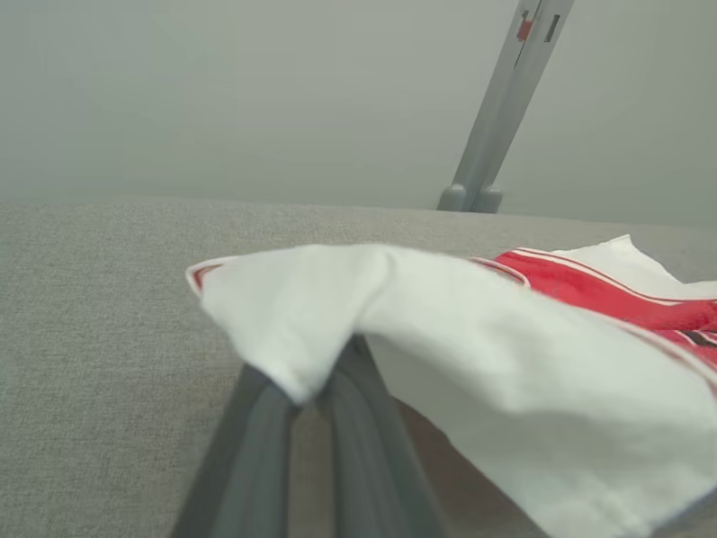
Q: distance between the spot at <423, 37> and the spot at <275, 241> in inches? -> 16.9
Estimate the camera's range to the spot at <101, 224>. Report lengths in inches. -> 11.7
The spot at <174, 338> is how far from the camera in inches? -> 8.9
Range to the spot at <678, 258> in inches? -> 17.0
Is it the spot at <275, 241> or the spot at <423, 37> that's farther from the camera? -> spot at <423, 37>
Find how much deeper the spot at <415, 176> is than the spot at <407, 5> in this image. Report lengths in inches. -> 6.4
